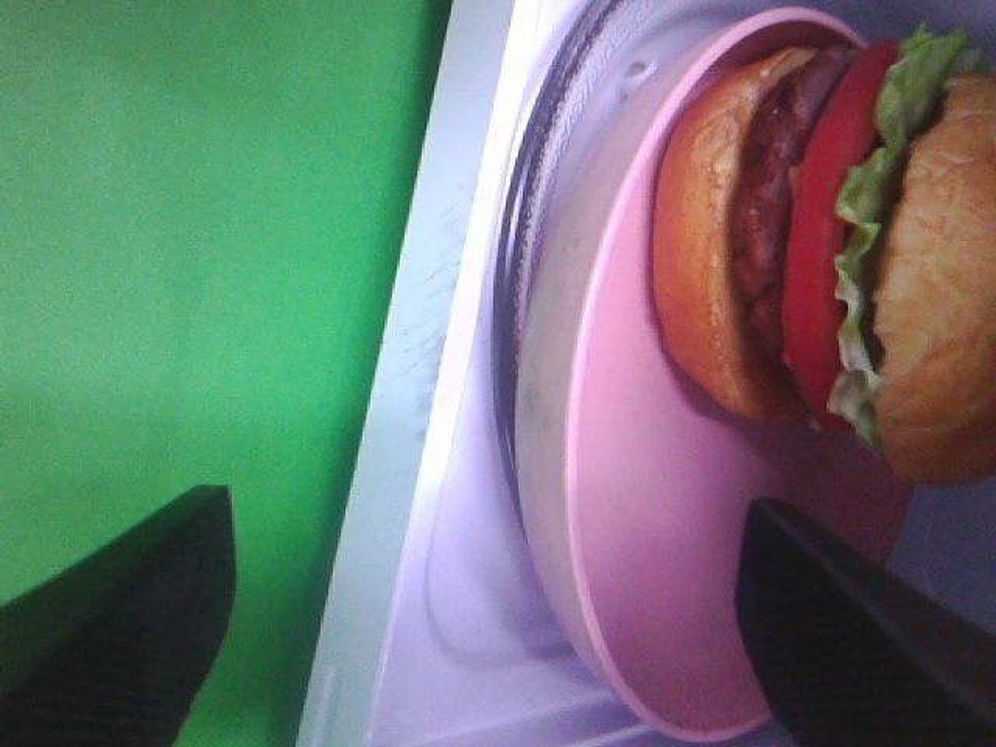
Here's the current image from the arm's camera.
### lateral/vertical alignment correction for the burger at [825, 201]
Right by 7.1cm, up by 4.1cm.

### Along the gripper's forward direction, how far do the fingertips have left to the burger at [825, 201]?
6.4cm.

